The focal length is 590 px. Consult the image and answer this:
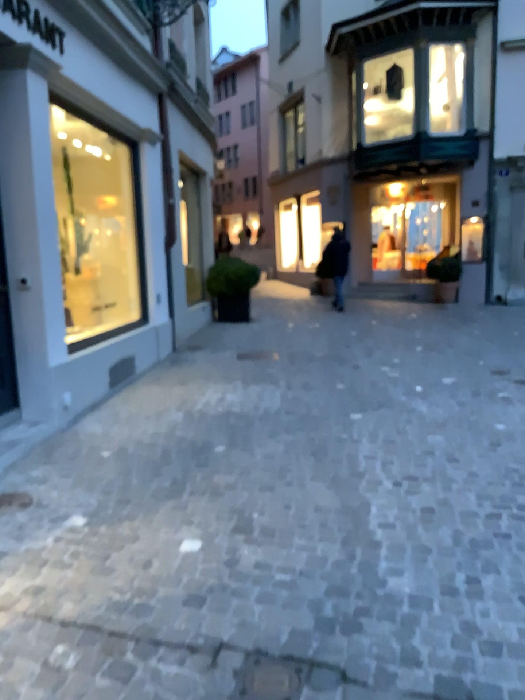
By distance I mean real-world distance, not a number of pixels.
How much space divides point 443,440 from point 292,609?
213 centimetres

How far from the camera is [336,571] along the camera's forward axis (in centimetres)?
239

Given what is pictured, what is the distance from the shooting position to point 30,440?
3971 millimetres

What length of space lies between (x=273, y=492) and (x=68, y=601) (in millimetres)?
1245

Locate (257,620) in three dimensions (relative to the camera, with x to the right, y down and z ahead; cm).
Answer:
(-2, 98, 209)

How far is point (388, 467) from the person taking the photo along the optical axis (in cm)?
349

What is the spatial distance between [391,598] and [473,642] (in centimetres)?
33

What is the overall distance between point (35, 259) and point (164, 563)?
2.61 m

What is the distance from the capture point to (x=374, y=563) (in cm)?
245

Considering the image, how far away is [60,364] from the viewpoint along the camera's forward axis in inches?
173

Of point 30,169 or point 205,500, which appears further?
point 30,169

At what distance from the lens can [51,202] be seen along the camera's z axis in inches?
170

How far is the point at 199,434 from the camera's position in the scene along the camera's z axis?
4.10 meters

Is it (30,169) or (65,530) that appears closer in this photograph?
(65,530)

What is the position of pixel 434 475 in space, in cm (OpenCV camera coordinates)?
(98, 76, 335)

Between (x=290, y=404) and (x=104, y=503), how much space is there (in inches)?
83.4

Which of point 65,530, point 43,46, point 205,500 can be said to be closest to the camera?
point 65,530

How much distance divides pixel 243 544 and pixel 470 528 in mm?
1061

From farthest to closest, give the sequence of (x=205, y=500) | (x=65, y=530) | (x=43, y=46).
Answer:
(x=43, y=46) → (x=205, y=500) → (x=65, y=530)

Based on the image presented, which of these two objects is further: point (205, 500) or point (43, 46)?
point (43, 46)

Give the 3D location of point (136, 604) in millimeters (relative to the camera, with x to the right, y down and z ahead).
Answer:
(-459, 965, 2176)

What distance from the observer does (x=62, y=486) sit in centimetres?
324

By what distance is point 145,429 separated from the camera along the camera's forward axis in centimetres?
422
